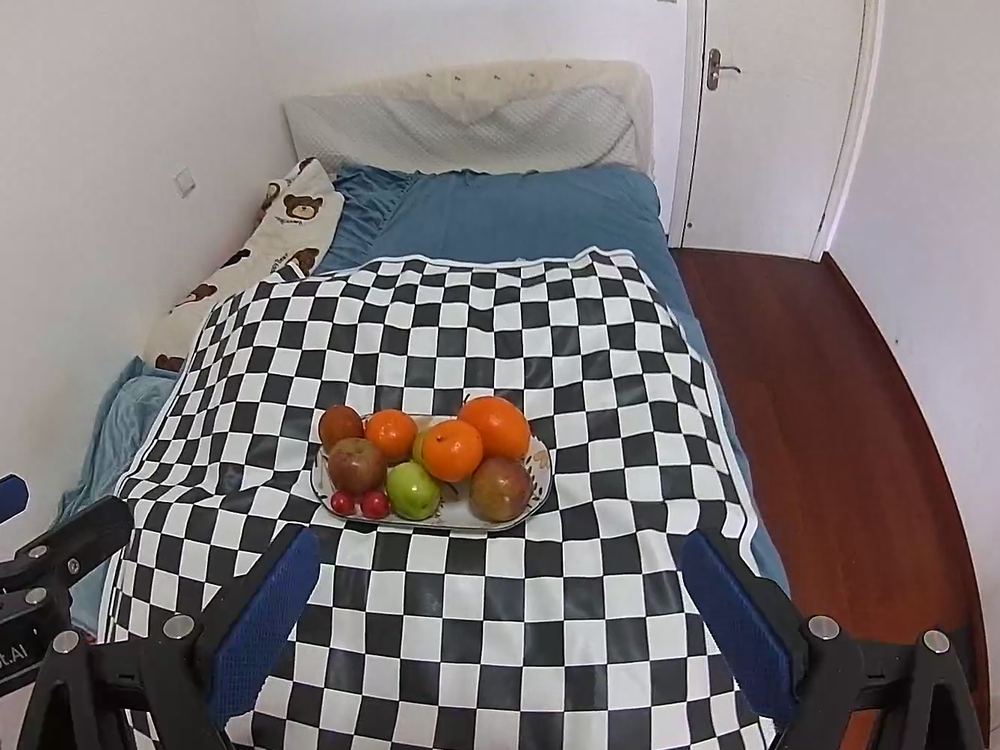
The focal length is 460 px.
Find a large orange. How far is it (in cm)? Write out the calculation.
Location: (500, 422)
Edge pixels: (478, 397), (520, 458)
Span in pixels = sqrt((520 - 478)^2 + (458 - 397)^2) = 74 px
True span ≈ 8.1 cm
Depth = focal length * true span / span in pixels = 460 * 8.1 / 74 = 50.4 cm
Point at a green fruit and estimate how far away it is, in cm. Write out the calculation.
Location: (412, 490)
Edge pixels: (390, 469), (432, 514)
Span in pixels = sqrt((432 - 390)^2 + (514 - 469)^2) = 62 px
True span ≈ 6.3 cm
Depth = focal length * true span / span in pixels = 460 * 6.3 / 62 = 46.7 cm
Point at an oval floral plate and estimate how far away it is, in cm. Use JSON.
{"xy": [454, 513], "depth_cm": 48.7}
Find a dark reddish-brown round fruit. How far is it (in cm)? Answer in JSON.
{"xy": [354, 463], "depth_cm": 46.6}
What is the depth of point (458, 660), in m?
0.382
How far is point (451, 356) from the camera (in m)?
0.607
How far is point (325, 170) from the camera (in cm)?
163.8
